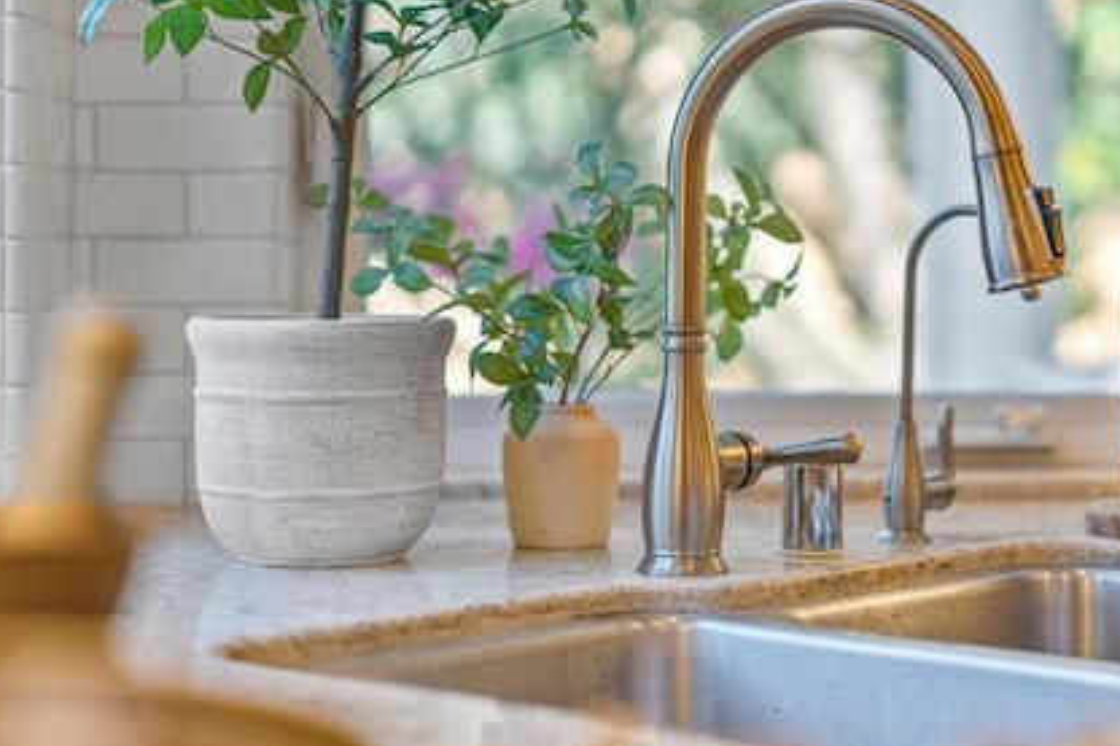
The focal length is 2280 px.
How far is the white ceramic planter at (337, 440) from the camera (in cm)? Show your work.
Endpoints: (192, 440), (446, 440)
True span ≈ 18.1 cm
Span in pixels = 446 - 192 = 254 px
Depth = focal length × true span / span in pixels = 2280 × 18.1 / 254 = 162.5 cm
